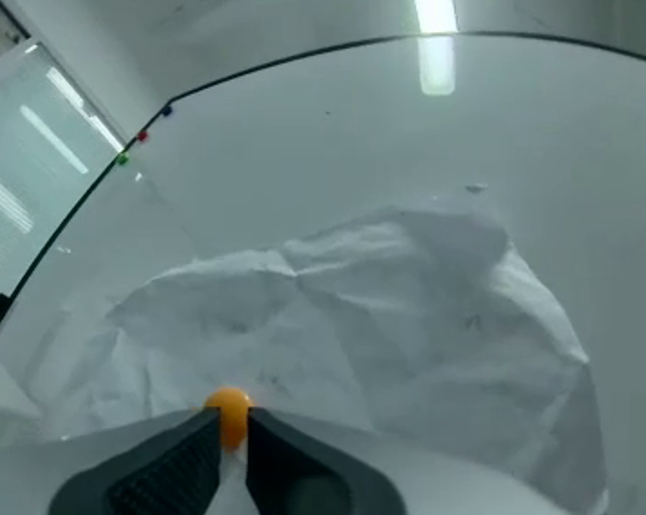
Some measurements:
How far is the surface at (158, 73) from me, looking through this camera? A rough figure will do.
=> roughly 1.62m
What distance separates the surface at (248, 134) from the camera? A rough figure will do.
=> roughly 0.31m
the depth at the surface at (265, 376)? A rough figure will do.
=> roughly 0.13m
